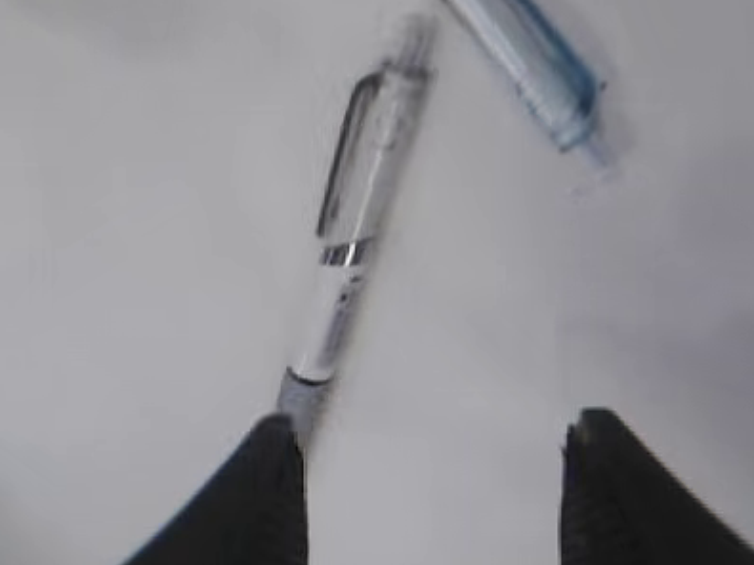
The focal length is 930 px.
Does the gripper overshoot the white pen at x=359, y=222 with its fingertips when it advances 0.08m in its pointing direction? (Y/N)
Answer:
N.
Does the white pen at x=359, y=222 fall inside a 0.01m band around the gripper's pointing axis? (Note: this means at most that distance away.)
(Y/N)
Answer:
N.
